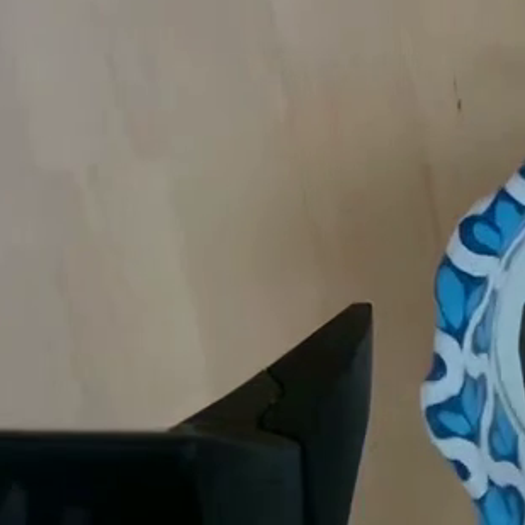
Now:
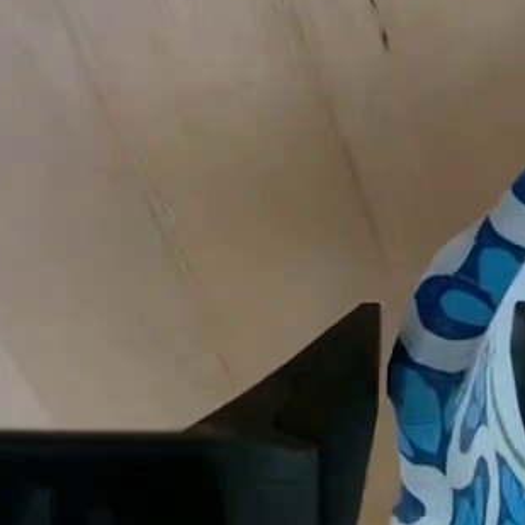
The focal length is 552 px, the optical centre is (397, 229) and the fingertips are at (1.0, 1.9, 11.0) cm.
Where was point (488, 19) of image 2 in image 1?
[521, 102]
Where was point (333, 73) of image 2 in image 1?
[427, 123]
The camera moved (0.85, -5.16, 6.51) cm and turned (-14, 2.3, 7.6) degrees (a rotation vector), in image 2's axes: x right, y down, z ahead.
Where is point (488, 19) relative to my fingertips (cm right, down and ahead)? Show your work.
In image 1: (521, 102)
Lens distortion: small
Corrected for the turn = (521, 102) rotated by (14, -2.3, -7.6) degrees = (480, -66)
Parallax in y = -66 − 19 = -85 px
Pixels from centre = -66 − 229 = -295 px
Depth = (focal length × move down − pixels from centre × move ahead) ÷ parallax = (552 × (-5.16) − (-295) × 6.51) ÷ (-85) = (-2848.32 − (-1920.45)) ÷ (-85) = -927.87 ÷ (-85) = 10.9 cm
Right of the camera = (x − centre x) × depth ÷ focal length = (488 − 397) × 10.9 ÷ 552 = 1.8 cm
Down from the camera = (y − centre y) × depth ÷ focal length = (19 − 229) × 10.9 ÷ 552 = -4.1 cm
From the fingertips = (right, down, depth) − fingertips = (1.8, -4.1, 10.9) − (1.0, 1.9, 11.0) = (0.8, -6.0, -0.1) cm
If I closed now, would that point be between the fingertips? no
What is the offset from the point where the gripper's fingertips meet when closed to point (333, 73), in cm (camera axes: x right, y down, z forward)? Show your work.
In image 1: (427, 123)
Lens distortion: small
Corrected for the turn = (427, 123) rotated by (14, -2.3, -7.6) degrees = (381, -28)
Parallax in y = -28 − 73 = -101 px
Pixels from centre = -28 − 229 = -257 px
Depth = (focal length × move down − pixels from centre × move ahead) ÷ parallax = (552 × (-5.16) − (-257) × 6.51) ÷ (-101) = (-2848.32 − (-1673.07)) ÷ (-101) = -1175.25 ÷ (-101) = 11.6 cm
Right of the camera = (x − centre x) × depth ÷ focal length = (333 − 397) × 11.6 ÷ 552 = -1.3 cm
Down from the camera = (y − centre y) × depth ÷ focal length = (73 − 229) × 11.6 ÷ 552 = -3.3 cm
From the fingertips = (right, down, depth) − fingertips = (-1.3, -3.3, 11.6) − (1.0, 1.9, 11.0) = (-2.3, -5.2, 0.6) cm
If I closed now, would that point be between the fingertips? no
